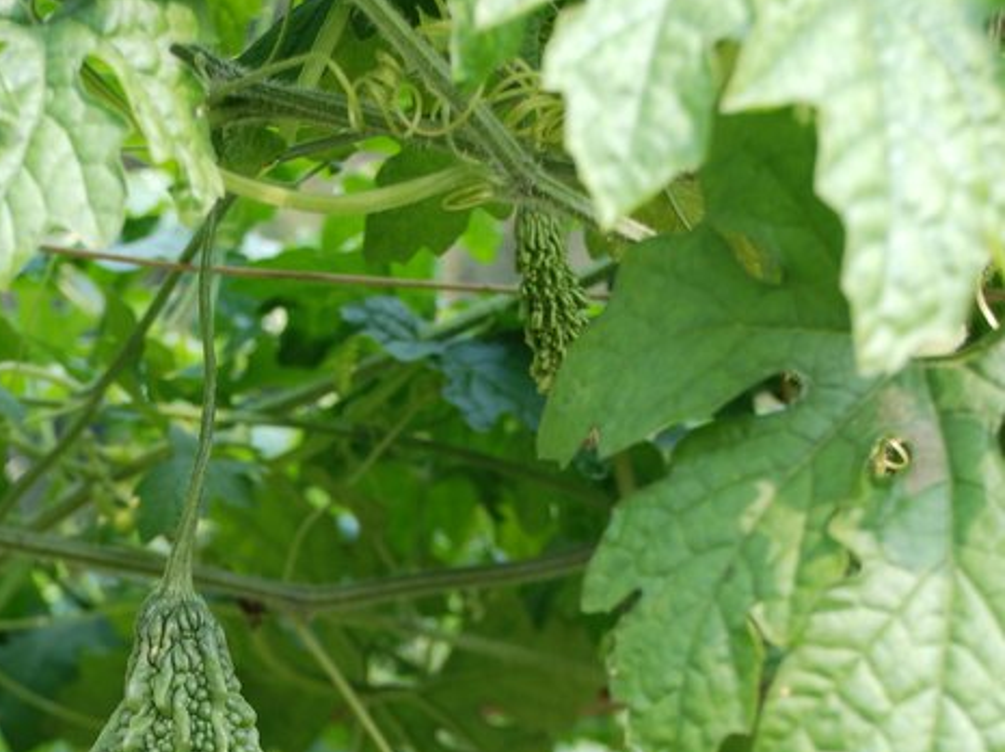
Question: What's your best estimate of how long the climbing vine stem seen at (206, 420) is?
Answer: 84 mm

Question: Give me the range from the camera to the climbing vine stem seen at (206, 420).
Answer: 757 mm

